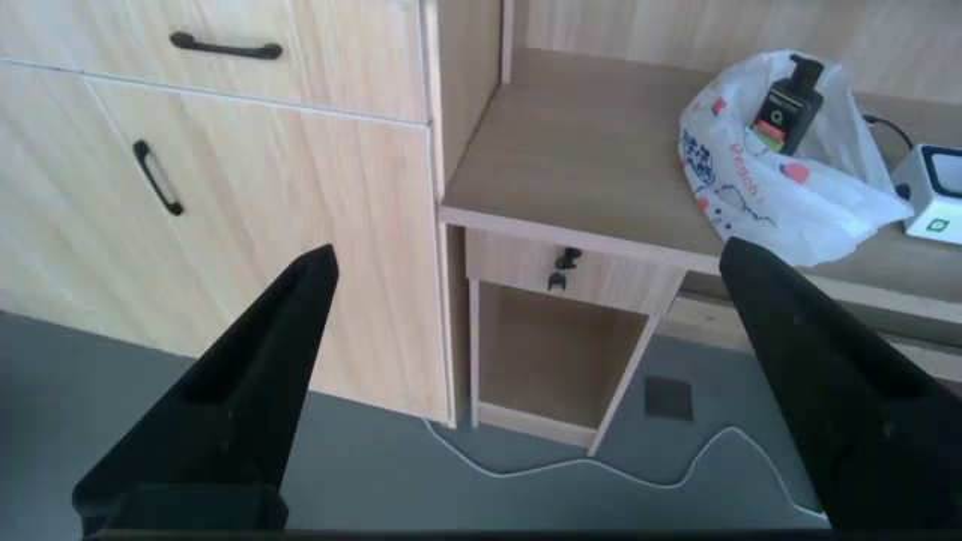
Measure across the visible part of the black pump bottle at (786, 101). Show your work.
Actual span ≈ 6.0 cm
Edges: (768, 91), (814, 116)
Span in the image = √((814 − 768)² + (116 − 91)²) = 52 px
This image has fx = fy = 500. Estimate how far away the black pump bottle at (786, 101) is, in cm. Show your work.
Distance from the camera = focal length × actual span ÷ span in the image = 500 × 6.0 ÷ 52 = 57.7 cm
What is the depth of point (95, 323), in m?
1.021
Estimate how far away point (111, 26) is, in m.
0.491
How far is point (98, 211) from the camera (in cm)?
72.3
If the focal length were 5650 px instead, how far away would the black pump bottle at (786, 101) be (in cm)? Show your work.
Distance from the camera = focal length × actual span ÷ span in the image = 5650 × 6.0 ÷ 52 = 651.9 cm
